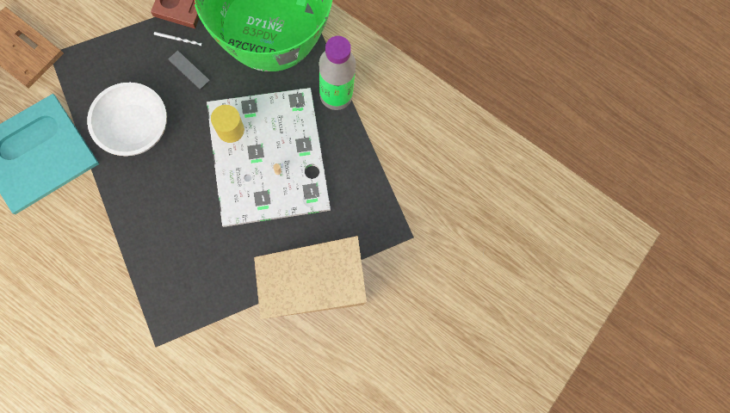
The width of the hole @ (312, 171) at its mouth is 0.021m.
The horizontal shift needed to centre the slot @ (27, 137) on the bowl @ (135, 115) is 0.134m.
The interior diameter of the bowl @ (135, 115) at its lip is 0.092m.
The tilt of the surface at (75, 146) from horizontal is 0°.
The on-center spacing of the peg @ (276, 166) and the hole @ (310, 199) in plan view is 0.058m.
